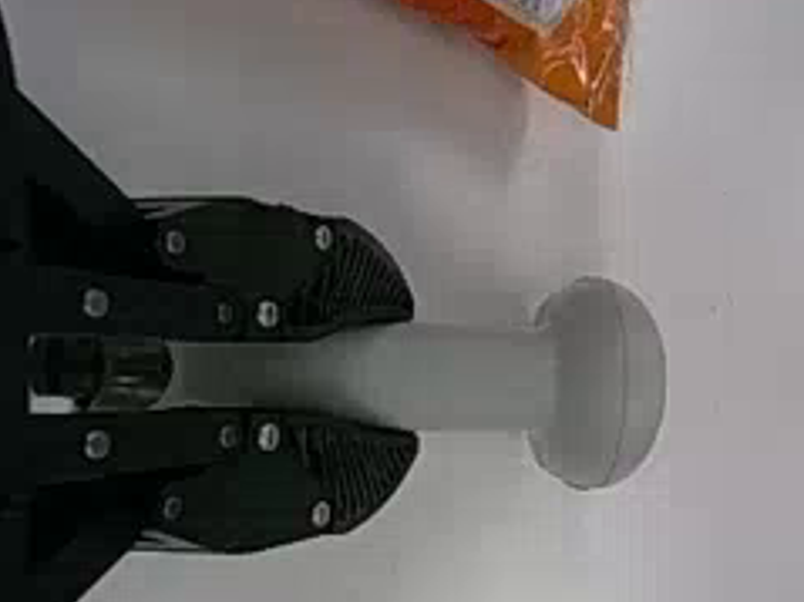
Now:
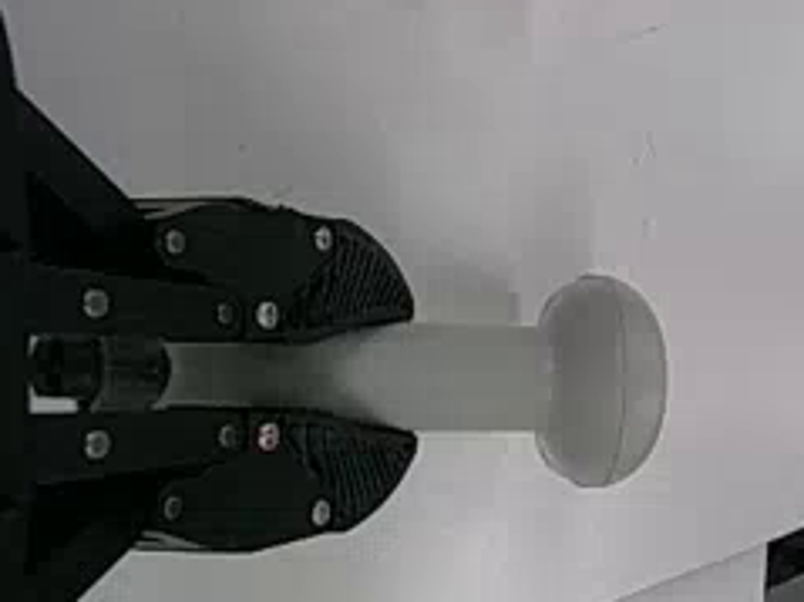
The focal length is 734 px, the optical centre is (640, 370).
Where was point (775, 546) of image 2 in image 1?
out of view
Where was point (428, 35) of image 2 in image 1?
[515, 213]
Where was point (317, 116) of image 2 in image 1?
[421, 285]
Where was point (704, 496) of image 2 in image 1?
out of view
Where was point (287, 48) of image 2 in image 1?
[400, 231]
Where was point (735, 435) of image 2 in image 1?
[792, 570]
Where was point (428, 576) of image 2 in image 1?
out of view
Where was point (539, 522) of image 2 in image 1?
out of view
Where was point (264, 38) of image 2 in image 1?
[382, 224]
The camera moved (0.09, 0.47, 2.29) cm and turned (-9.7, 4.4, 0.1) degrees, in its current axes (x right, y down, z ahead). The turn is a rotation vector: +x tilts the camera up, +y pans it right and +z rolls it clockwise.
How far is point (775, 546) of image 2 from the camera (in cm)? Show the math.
Same point in image 1: out of view, so can't triangulate
Depth by eye ≈ 148.6 cm
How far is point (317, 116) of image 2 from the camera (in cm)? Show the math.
Same point in image 1: (421, 285)
Lens distortion: small
Without the rotation = (421, 285) rotated by (9.7, -4.4, -0.1) degrees = (349, 152)
Parallax in y = 152 - 116 = 36 px
Pixels from centre = 152 - 370 = -218 px
Depth = (focal length * move down - pixels from centre * move ahead) / parallax = (734 * 0.47 - (-218) * 2.29) / 36 = (344.98 - (-499.22)) / 36 = 844.2 / 36 = 23.5 cm
